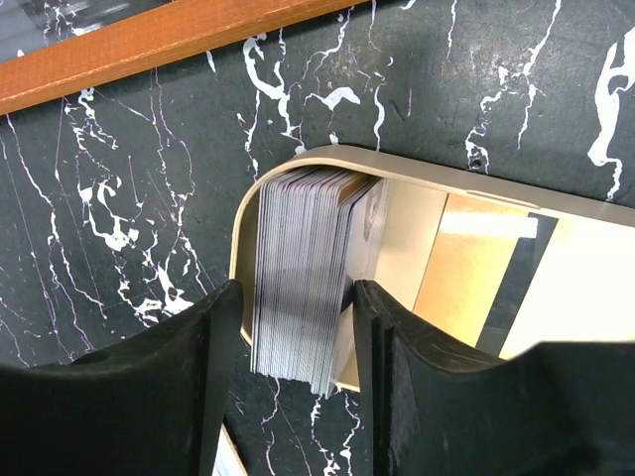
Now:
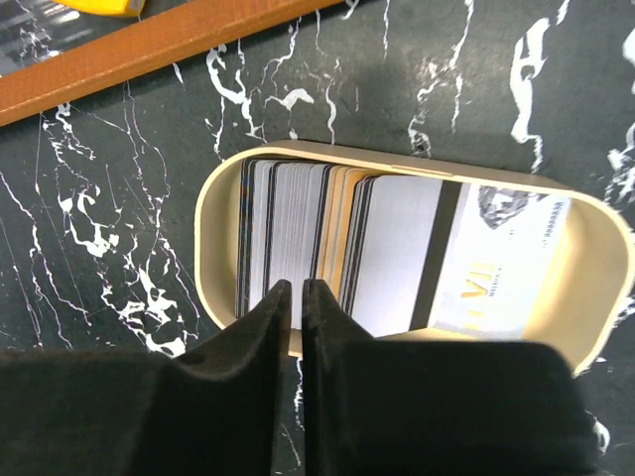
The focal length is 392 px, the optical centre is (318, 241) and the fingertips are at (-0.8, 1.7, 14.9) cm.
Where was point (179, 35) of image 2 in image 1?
[214, 20]
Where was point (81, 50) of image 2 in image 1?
[107, 31]
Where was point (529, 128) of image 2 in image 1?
[609, 149]
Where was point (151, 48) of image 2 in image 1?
[182, 33]
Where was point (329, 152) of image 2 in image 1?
[376, 163]
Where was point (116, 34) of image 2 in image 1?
[145, 15]
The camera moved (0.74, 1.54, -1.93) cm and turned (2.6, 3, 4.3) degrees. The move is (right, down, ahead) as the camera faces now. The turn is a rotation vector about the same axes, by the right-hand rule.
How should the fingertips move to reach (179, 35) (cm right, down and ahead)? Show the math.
Same point in image 1: (214, 20)
Lens distortion: small
Corrected for the turn = (214, 20) rotated by (-2.6, -3, -4.3) degrees = (179, 49)
Shift in y = 49 - 35 = 14 px
Pixels from centre = 49 - 241 = -192 px
Depth = (focal length × move down - pixels from centre × move ahead) / shift = (392 × 1.54 - (-192) × (-1.93)) / 14 = (603.68 - 370.56) / 14 = 233.12 / 14 = 16.7 cm
Right of the camera ≈ -6.0 cm
Down from the camera ≈ -9.0 cm
Offset = (right, down, depth) - fingertips = (-6.0, -9.0, 16.7) - (-0.8, 1.7, 14.9) = (-5.2, -10.7, 1.8) cm
If I closed now, would that point be between the fingertips? no
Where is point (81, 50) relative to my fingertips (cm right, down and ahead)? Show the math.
Same point in image 1: (107, 31)
Lens distortion: small
Corrected for the turn = (107, 31) rotated by (-2.6, -3, -4.3) degrees = (70, 64)
Shift in y = 64 - 50 = 14 px
Pixels from centre = 64 - 241 = -177 px
Depth = (focal length × move down - pixels from centre × move ahead) / shift = (392 × 1.54 - (-177) × (-1.93)) / 14 = (603.68 - 341.61) / 14 = 262.07 / 14 = 18.7 cm
Right of the camera ≈ -11.5 cm
Down from the camera ≈ -9.3 cm
Offset = (right, down, depth) - fingertips = (-11.5, -9.3, 18.7) - (-0.8, 1.7, 14.9) = (-10.7, -11.0, 3.8) cm
If I closed now, would that point be between the fingertips? no
